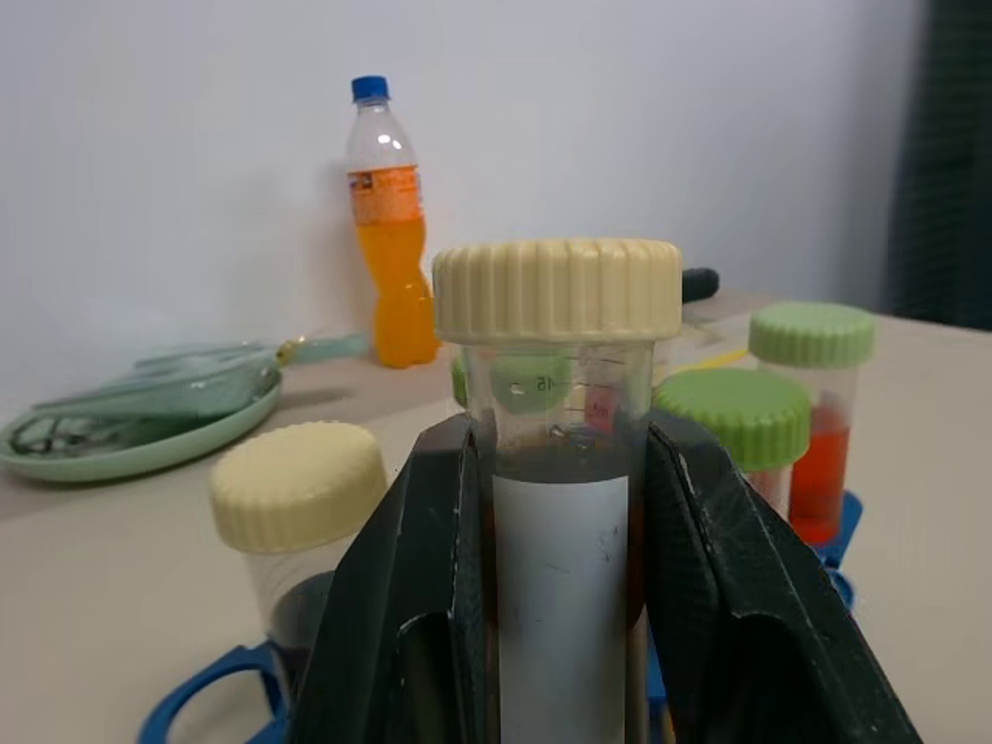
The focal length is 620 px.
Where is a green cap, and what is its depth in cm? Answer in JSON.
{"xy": [755, 411], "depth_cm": 13.4}
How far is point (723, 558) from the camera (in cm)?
6.1
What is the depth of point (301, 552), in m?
0.122
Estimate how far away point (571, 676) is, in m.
0.079
